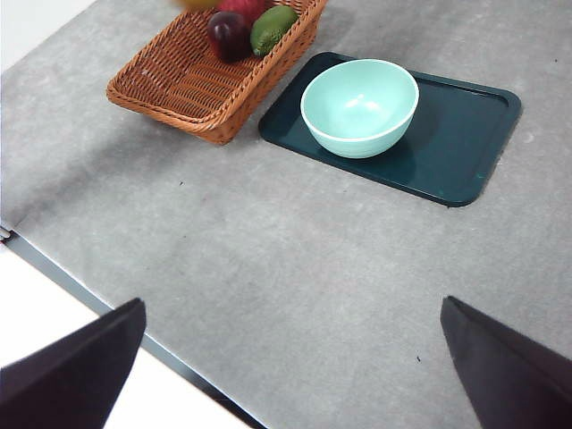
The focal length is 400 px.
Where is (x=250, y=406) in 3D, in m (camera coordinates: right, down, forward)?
(-0.035, 0.158, 0.332)

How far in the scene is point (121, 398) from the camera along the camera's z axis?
35.8 centimetres

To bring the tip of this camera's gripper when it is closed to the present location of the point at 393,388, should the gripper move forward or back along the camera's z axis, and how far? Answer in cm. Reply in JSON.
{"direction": "forward", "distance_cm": 19.5}

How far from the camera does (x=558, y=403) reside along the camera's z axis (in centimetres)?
7.5

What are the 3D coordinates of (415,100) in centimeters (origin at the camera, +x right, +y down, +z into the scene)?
(11.9, -11.1, 39.5)

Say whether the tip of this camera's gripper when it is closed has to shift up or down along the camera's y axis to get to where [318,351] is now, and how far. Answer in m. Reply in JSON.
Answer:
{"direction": "down", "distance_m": 0.088}

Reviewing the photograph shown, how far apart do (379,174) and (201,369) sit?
25.7cm

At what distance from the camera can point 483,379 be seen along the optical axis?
100 mm

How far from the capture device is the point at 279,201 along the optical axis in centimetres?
43.7

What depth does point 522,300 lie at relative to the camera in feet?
1.10

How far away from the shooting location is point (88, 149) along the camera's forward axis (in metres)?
0.55

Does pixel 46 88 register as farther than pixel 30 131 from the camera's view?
Yes

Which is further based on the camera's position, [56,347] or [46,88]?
[46,88]

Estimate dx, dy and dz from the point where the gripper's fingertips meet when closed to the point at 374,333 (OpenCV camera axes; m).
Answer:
(0.068, 0.073, 0.220)

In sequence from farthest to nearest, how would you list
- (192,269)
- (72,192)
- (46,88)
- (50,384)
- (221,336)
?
(46,88), (72,192), (192,269), (221,336), (50,384)

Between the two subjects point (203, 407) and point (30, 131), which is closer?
point (203, 407)

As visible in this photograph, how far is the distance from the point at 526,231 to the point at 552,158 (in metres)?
0.09

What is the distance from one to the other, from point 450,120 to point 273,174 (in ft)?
0.67

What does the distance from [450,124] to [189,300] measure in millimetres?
333

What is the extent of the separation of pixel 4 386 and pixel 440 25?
0.60 metres

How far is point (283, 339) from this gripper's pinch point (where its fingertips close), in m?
0.25

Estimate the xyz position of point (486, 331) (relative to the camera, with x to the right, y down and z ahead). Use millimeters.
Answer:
(47, 28, 98)

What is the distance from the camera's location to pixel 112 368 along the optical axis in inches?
4.11

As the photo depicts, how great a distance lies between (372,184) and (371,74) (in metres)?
0.13

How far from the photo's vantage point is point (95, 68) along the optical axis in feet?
2.13

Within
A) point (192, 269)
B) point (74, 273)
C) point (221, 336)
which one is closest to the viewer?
point (221, 336)

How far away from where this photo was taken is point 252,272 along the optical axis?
0.40 m
